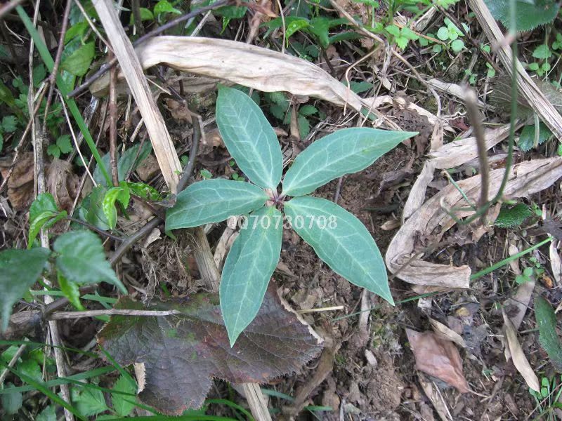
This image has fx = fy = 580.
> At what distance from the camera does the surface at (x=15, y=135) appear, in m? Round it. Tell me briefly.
The camera is separated from the surface at (x=15, y=135) by 0.41m.
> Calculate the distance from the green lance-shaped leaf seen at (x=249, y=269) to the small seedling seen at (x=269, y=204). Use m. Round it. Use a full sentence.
The 3D distance between the green lance-shaped leaf seen at (x=249, y=269) and the small seedling seen at (x=269, y=204) comes to 0.05m.
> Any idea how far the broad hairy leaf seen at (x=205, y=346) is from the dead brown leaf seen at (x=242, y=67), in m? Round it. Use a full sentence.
Between the broad hairy leaf seen at (x=205, y=346) and the dead brown leaf seen at (x=242, y=67), the distance is 0.18m.
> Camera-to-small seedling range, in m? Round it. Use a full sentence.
The estimated depth of the small seedling from the camera is 0.34m.
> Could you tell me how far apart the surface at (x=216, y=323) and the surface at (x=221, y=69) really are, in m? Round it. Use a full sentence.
The segment joining the surface at (x=216, y=323) and the surface at (x=221, y=69) has a length of 0.16m.
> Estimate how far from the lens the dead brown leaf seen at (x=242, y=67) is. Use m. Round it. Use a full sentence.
The camera is separated from the dead brown leaf seen at (x=242, y=67) by 0.36m.
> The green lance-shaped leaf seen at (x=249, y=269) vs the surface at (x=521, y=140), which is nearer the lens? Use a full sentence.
Checking the green lance-shaped leaf seen at (x=249, y=269) against the surface at (x=521, y=140), the one with less depth is the green lance-shaped leaf seen at (x=249, y=269).
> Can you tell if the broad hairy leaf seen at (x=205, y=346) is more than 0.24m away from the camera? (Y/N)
Y
